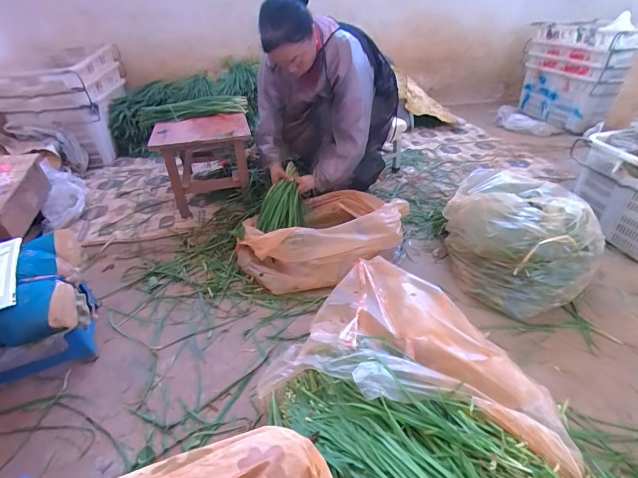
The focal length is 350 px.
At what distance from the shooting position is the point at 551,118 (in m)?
2.00

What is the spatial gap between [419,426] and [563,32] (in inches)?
85.82

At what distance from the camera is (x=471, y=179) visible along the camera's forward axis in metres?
1.23

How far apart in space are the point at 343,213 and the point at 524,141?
4.057 feet

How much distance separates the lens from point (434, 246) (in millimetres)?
1288

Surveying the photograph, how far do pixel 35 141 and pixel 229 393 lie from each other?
4.722 feet

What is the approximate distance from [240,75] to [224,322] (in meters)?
1.32

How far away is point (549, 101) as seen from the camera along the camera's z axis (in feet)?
6.55

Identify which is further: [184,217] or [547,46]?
[547,46]

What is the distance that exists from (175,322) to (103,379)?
0.23m

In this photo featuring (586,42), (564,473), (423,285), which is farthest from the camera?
(586,42)

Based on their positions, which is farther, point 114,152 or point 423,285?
point 114,152

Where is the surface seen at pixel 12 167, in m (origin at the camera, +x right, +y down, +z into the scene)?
(-1.055, -0.245, 1.188)

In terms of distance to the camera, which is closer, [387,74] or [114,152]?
[387,74]

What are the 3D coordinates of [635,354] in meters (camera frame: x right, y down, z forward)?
(0.840, 0.306, 0.917)

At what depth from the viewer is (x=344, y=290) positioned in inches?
41.37

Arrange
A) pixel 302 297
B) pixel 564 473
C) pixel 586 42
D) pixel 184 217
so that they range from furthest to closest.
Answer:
pixel 586 42
pixel 184 217
pixel 302 297
pixel 564 473

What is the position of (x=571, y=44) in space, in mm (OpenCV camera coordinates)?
(1329, -1028, 1820)

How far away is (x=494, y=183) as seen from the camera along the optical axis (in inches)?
44.82

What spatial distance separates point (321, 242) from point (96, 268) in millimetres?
814

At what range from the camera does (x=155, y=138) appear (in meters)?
1.23

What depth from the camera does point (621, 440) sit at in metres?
0.76

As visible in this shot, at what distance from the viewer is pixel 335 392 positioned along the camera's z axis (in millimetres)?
797
